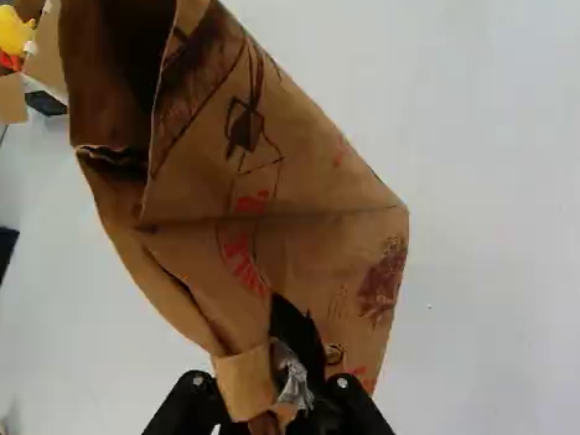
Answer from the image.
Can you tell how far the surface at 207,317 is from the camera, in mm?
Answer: 135 mm.
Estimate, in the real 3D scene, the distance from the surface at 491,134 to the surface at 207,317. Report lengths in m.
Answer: 0.99 m.
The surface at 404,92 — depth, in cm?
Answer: 101 cm.
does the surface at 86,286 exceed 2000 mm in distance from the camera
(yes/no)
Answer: No.
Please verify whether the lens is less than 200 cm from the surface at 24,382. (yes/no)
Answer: Yes.
